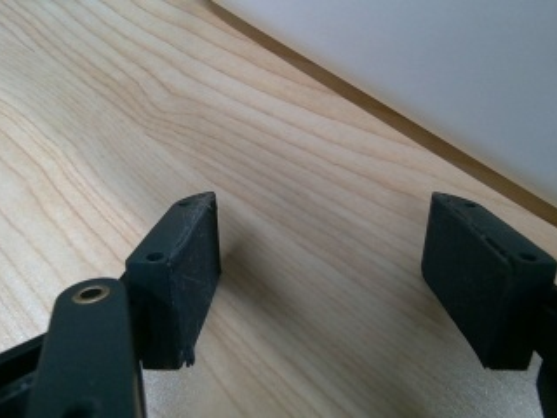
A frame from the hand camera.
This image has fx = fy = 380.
1. How far is the point at (359, 169) located from the point at (192, 249), in meters? Format: JSON
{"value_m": 0.067}
2. how far behind the point at (402, 378), depth-wise, is the point at (296, 129), in meters? Format: JSON
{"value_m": 0.039}
3. Need the closer of the point at (181, 356) and the point at (359, 169) to the camera. Format: JSON
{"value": "point at (181, 356)"}
